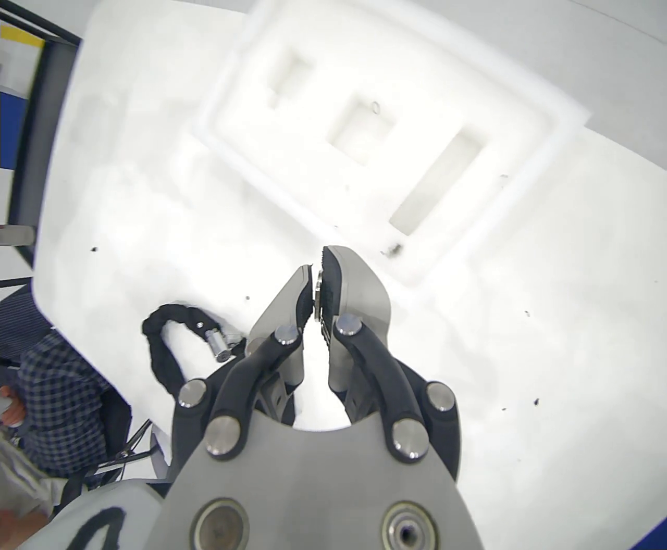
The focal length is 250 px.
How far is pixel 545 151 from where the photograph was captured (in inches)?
7.17

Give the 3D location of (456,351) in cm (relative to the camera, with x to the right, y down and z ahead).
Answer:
(13.9, 9.2, 25.0)

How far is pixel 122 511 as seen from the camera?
346 millimetres

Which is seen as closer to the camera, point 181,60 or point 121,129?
point 181,60

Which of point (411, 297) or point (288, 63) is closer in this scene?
point (411, 297)

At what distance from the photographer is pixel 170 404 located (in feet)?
1.243

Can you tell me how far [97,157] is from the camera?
0.379 meters

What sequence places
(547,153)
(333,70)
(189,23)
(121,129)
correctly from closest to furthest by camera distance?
(547,153) → (333,70) → (189,23) → (121,129)

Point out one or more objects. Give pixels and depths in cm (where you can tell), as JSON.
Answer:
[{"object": "lock", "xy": [159, 345], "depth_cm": 35.0}, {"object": "small metal key", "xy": [318, 286]}]

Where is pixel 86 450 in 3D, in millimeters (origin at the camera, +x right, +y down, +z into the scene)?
(-624, 501, 596)

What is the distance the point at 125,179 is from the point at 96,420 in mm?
686

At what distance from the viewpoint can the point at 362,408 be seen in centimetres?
7.8

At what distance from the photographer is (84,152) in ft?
1.279

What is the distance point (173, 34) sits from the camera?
312 millimetres

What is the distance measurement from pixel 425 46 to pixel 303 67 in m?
0.115

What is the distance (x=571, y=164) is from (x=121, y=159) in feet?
1.812

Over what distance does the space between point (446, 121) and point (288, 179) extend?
0.153m

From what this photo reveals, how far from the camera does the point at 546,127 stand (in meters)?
0.181
